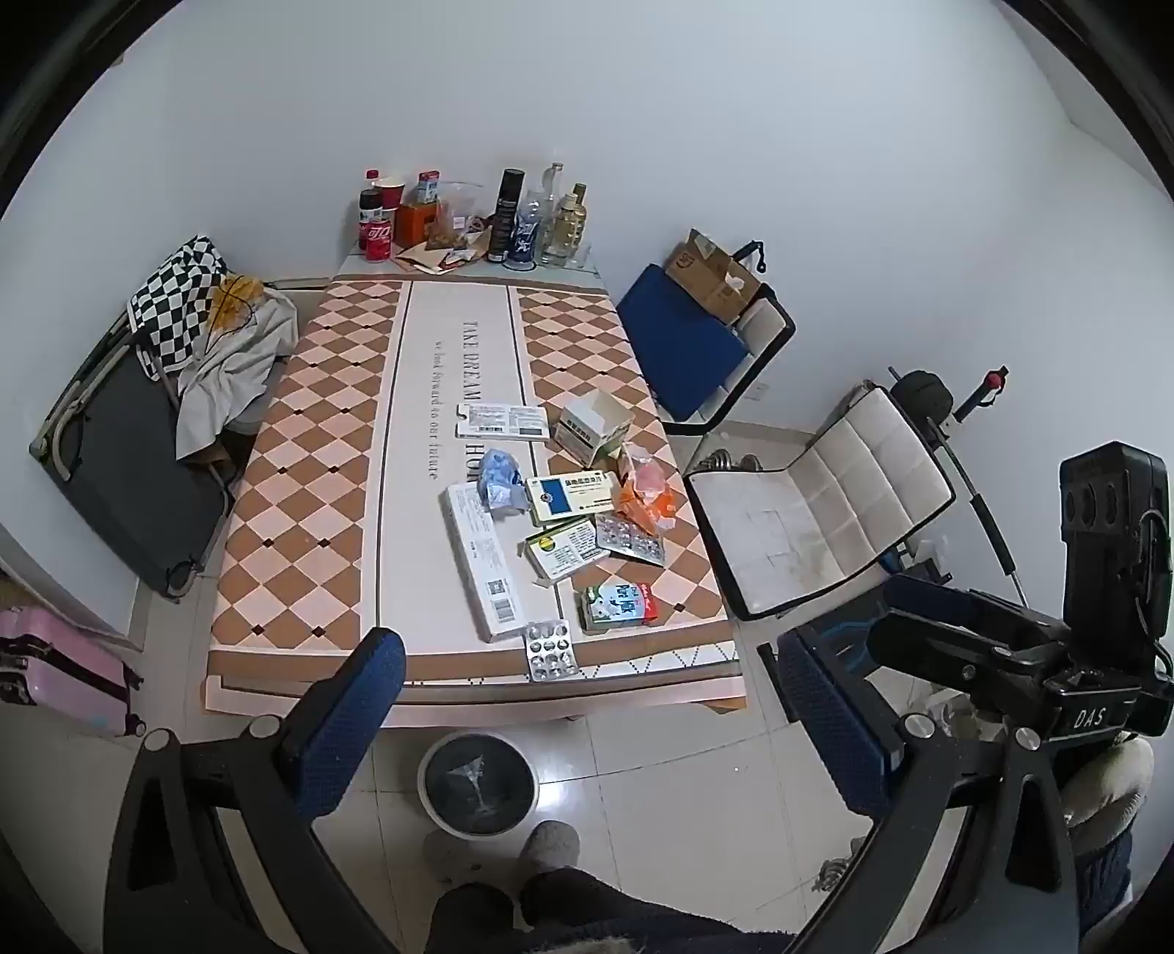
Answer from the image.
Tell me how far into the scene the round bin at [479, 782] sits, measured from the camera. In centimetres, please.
95.5 centimetres
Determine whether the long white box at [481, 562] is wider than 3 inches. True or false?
False
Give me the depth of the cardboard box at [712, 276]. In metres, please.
1.109 metres
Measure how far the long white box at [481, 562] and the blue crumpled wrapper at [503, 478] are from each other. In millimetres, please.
135 millimetres
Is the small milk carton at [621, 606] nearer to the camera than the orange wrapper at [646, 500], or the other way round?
The small milk carton
